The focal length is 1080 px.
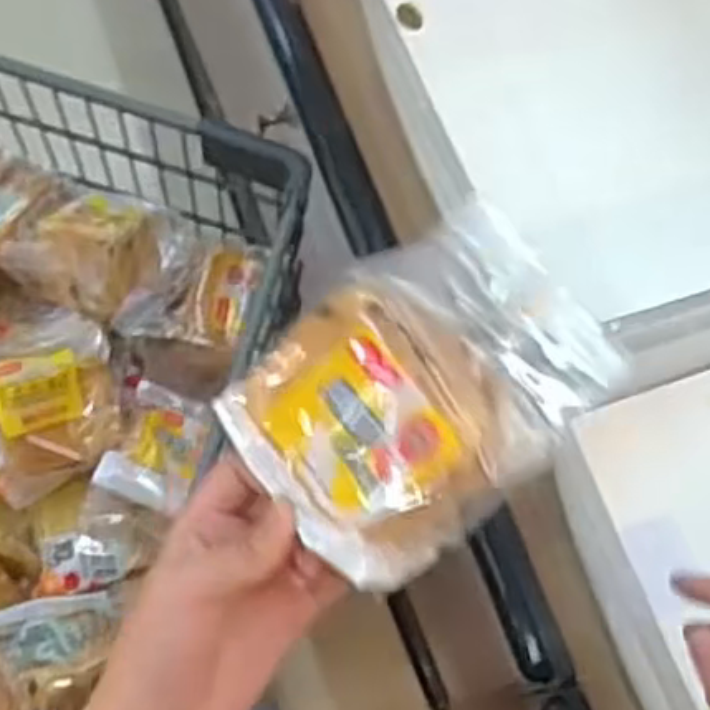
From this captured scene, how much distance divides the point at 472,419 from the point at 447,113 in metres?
0.356

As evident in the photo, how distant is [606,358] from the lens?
39.5cm

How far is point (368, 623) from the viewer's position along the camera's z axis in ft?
4.280

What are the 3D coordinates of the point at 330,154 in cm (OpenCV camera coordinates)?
(-1.6, -13.6, 73.3)

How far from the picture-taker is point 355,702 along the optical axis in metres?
1.301

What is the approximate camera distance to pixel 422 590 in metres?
1.241

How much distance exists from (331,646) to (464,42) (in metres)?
0.855

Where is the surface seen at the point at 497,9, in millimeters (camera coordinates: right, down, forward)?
(90, -218, 679)

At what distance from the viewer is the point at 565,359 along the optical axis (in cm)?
38.8

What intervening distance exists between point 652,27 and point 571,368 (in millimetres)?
367

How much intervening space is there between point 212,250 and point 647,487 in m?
0.401

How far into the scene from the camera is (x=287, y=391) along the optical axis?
38.8 centimetres

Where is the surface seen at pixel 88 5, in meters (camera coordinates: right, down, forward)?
(-0.392, -0.515, 1.610)

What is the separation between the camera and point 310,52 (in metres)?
0.733

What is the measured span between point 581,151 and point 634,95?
0.049 m

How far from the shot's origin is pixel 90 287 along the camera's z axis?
789 millimetres

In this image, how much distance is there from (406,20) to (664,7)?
16.1 centimetres

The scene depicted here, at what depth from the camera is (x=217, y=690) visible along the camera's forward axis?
404 millimetres
